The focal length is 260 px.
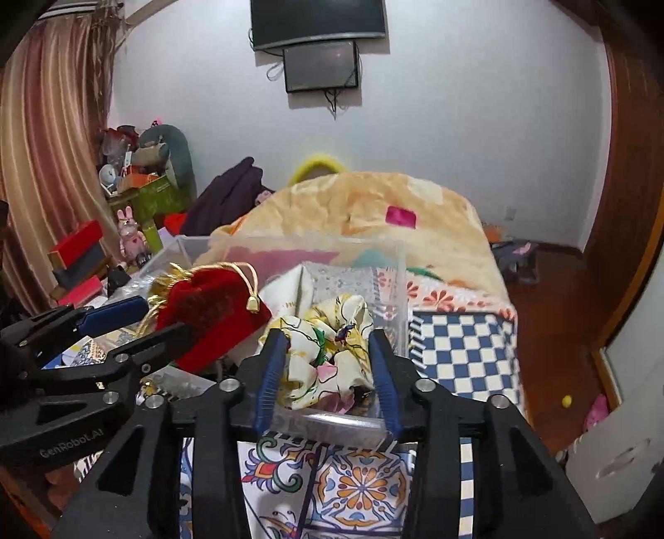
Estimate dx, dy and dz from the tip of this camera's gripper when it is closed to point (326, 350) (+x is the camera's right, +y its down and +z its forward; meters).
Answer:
(0.000, 0.005, 0.007)

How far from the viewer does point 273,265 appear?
0.262 metres

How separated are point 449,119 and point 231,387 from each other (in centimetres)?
157.9

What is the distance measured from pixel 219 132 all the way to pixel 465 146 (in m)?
1.525

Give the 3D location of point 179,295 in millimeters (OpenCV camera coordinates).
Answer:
(-96, 13, 150)

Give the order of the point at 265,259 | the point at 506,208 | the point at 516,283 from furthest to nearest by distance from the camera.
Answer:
the point at 506,208
the point at 516,283
the point at 265,259

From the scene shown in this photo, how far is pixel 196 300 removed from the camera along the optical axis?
0.509ft

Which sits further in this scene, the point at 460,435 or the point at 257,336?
the point at 257,336

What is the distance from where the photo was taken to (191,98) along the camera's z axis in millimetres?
1224

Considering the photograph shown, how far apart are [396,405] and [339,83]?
4.734 feet

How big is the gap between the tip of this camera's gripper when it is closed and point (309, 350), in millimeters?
9

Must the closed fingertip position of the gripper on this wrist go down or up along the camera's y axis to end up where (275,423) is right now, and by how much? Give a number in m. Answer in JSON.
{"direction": "down", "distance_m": 0.059}

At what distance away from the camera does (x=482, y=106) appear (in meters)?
1.021

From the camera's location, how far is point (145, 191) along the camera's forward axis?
1217 mm

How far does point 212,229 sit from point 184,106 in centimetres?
125.4

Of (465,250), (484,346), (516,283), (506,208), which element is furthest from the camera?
(506,208)

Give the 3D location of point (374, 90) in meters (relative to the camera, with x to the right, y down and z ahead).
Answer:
(0.277, -1.012, 1.117)

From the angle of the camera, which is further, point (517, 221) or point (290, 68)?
point (517, 221)

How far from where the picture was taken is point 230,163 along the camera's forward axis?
149.9cm

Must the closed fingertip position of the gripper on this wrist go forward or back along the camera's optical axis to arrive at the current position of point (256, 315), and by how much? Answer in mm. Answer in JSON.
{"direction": "forward", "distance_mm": 44}

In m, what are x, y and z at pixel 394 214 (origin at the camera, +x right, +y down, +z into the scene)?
(0.191, -0.165, 0.664)

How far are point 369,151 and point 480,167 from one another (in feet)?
2.292

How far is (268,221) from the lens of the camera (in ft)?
2.393

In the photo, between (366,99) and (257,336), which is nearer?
(257,336)

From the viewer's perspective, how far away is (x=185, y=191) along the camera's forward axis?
1.549 meters

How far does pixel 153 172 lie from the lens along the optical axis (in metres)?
1.368

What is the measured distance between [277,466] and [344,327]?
114mm
